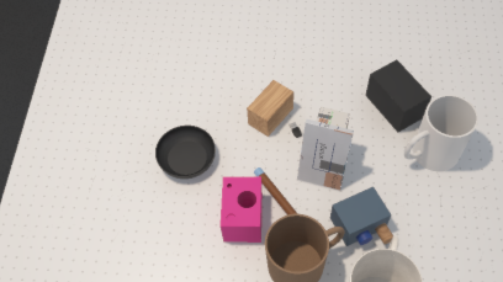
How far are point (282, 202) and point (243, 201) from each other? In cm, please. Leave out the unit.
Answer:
7
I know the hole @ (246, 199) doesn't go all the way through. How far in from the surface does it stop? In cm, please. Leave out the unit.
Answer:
6
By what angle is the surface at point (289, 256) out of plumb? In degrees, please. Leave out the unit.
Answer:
90
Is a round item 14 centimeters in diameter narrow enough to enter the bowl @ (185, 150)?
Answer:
no
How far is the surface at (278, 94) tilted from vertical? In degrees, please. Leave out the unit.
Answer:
90
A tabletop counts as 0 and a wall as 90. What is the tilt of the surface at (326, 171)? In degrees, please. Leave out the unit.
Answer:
73
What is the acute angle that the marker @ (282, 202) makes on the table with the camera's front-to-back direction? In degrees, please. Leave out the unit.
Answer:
30
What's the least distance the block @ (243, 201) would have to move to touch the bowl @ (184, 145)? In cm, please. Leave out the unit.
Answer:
5
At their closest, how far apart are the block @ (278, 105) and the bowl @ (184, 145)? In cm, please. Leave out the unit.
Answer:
7
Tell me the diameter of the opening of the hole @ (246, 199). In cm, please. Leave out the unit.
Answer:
3
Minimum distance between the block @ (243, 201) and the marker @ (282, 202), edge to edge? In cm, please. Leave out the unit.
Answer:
1
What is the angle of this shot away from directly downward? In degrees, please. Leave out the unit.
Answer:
32
